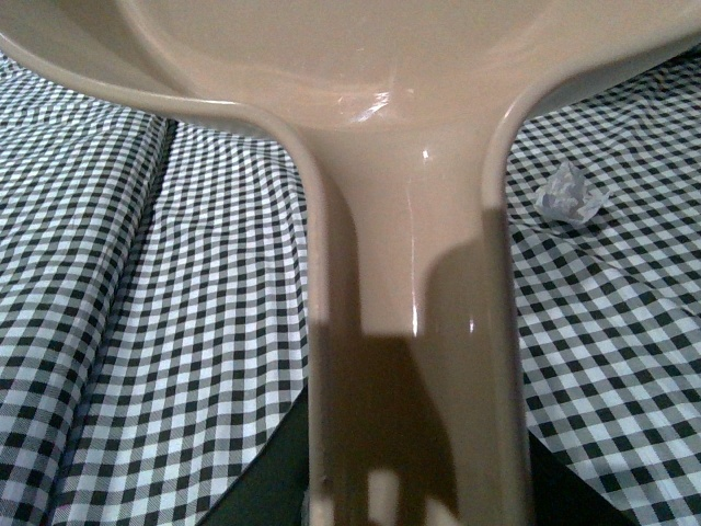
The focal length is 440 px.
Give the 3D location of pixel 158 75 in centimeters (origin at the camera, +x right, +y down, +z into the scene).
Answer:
(-6.6, -6.7, 14.9)

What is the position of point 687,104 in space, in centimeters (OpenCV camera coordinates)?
(46.7, -22.7, 59.9)

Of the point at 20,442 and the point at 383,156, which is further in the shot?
the point at 20,442

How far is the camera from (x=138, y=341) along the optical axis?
0.417 metres

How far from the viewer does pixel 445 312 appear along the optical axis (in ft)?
0.258

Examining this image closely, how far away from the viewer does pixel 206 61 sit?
0.153 metres

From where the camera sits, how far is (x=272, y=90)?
0.482 feet

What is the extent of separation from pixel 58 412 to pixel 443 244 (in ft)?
1.225

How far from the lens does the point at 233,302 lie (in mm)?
448

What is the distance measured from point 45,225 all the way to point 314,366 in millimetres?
538

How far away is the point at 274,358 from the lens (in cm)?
38.8

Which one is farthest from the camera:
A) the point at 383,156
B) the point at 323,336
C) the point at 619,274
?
the point at 619,274

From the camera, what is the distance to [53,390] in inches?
13.56

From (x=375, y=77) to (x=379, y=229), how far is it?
0.076 m

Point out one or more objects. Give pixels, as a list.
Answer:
- wad (570,197)

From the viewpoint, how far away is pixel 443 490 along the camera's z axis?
0.243ft

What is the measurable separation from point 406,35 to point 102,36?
0.101m

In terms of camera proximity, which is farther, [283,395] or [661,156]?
[661,156]
